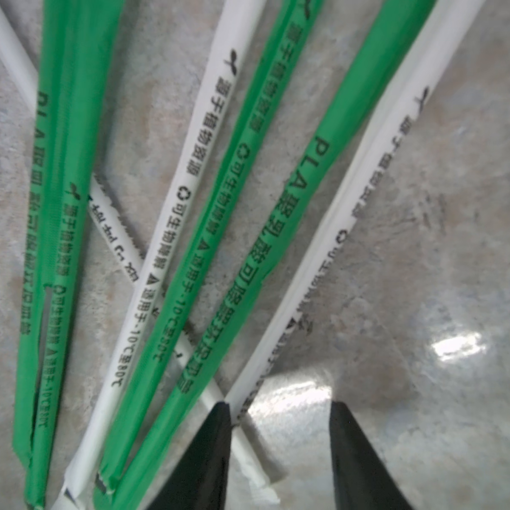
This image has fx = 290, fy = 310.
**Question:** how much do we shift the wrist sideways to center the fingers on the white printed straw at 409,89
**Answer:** right: 0.029 m

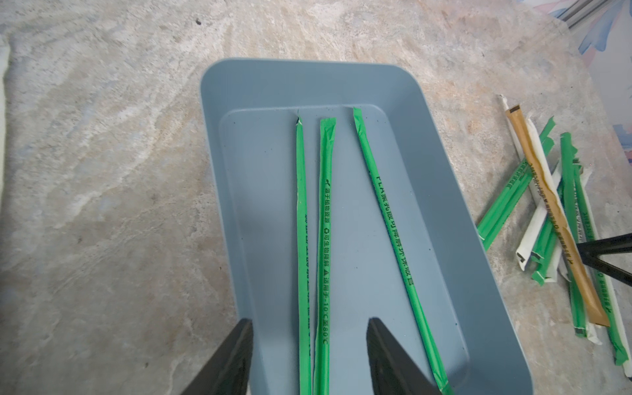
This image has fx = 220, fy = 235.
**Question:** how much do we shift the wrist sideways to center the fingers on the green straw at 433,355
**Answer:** right: 0.094 m

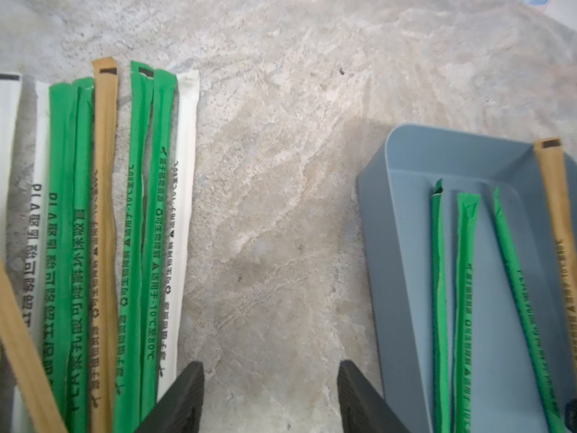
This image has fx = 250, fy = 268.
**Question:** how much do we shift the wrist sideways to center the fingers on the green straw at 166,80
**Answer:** left: 0.072 m

